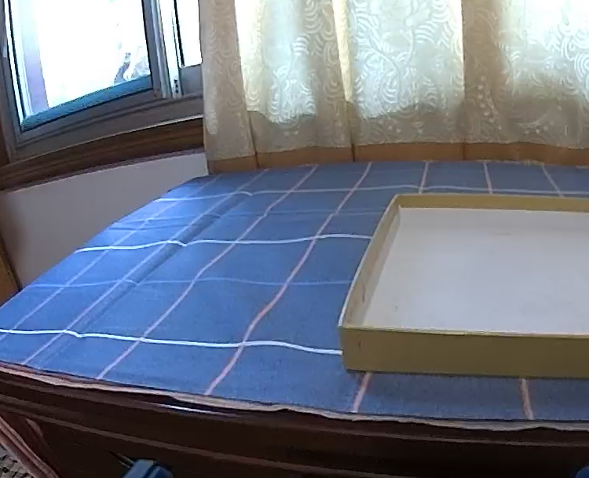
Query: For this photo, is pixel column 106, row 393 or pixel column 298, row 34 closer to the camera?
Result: That's pixel column 106, row 393.
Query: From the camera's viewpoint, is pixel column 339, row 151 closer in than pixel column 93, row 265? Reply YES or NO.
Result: NO.
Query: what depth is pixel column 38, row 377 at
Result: 32.4 cm.
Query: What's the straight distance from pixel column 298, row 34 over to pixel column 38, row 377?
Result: ~60.8 cm
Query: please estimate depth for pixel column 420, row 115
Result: The camera is 71.5 cm from pixel column 420, row 115.
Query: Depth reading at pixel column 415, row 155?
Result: The camera is 74.4 cm from pixel column 415, row 155.
